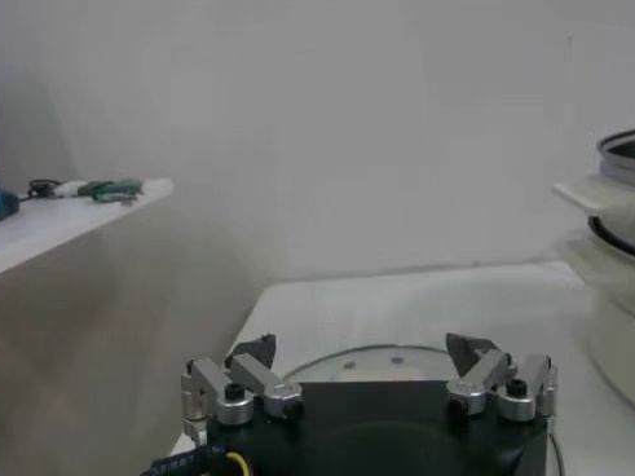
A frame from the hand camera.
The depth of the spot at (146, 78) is 68cm.
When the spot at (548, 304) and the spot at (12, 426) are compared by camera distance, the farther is the spot at (12, 426).
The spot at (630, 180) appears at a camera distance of 31cm.
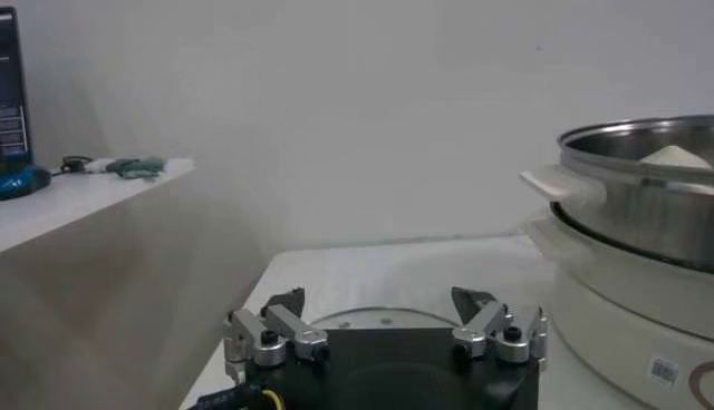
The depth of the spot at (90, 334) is 83cm.
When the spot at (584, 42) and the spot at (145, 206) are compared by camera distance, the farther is the spot at (145, 206).
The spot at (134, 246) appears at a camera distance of 76cm.
